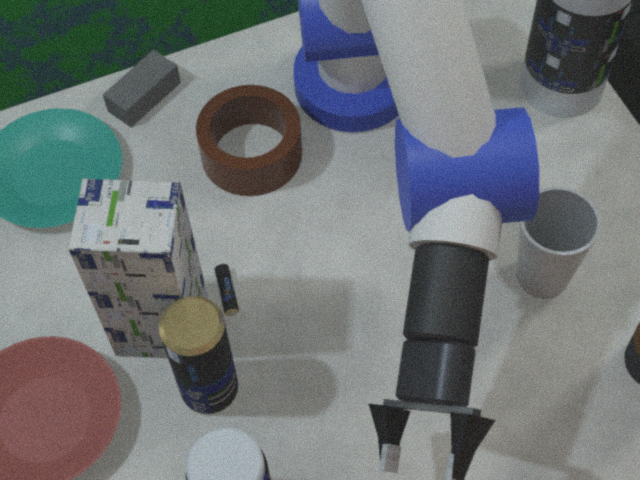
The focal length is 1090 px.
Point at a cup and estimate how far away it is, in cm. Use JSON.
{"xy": [555, 231], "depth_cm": 101.6}
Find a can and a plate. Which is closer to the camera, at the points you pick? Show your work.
Can: pixel (199, 354), depth: about 86.5 cm
Plate: pixel (54, 408), depth: about 97.9 cm
Comparison: 86.5 < 97.9
Answer: can
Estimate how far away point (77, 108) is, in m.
1.157
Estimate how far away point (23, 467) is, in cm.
94.7
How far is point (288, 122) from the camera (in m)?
1.081
